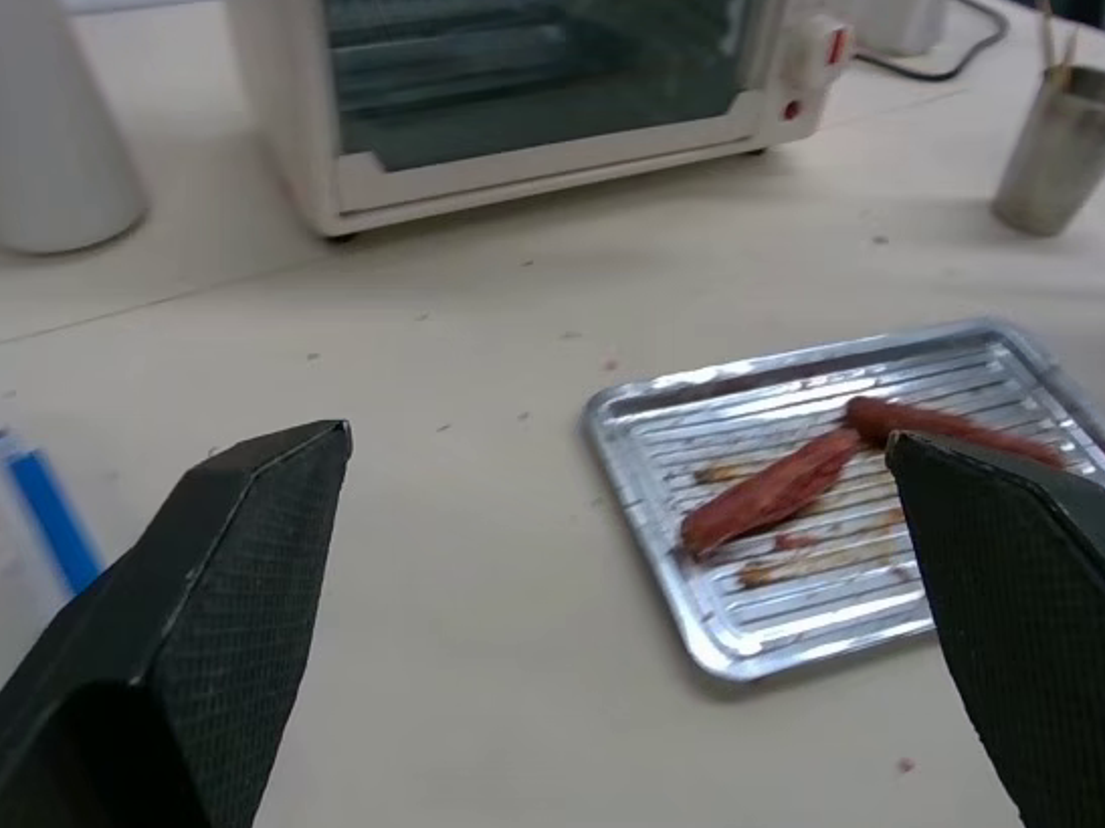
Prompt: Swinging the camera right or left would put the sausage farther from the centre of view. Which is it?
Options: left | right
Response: left

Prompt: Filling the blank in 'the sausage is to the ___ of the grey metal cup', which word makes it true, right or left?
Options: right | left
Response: left

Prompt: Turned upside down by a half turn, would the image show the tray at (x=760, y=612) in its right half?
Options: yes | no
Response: no

